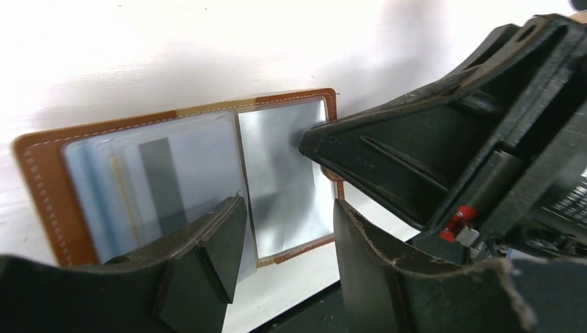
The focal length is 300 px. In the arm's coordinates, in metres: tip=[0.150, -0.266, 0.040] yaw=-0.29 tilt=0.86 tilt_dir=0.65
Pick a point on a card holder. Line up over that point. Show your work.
Card holder: at (129, 176)
Spot straight below the gripper: (257, 187)
Gap right in the picture ≈ -0.065 m
Gap up in the picture ≈ 0.016 m
Picture right, in the arm's axes = (cos(yaw), sin(yaw)) = (cos(-0.29), sin(-0.29)) = (0.958, -0.286)
Picture up, in the arm's axes = (-sin(yaw), cos(yaw)) = (0.286, 0.958)
Move = gap right × picture right + gap up × picture up = -0.065 × (0.958, -0.286) + 0.016 × (0.286, 0.958) = (-0.058, 0.034) m
Goal = tip + move = (0.150, -0.266) + (-0.058, 0.034) = (0.092, -0.232) m
Distance to move = √((-0.058)² + 0.034²) = 0.067 m
Lined up before moving (within 0.02 m)? 0.067 ≥ 0.02, so no
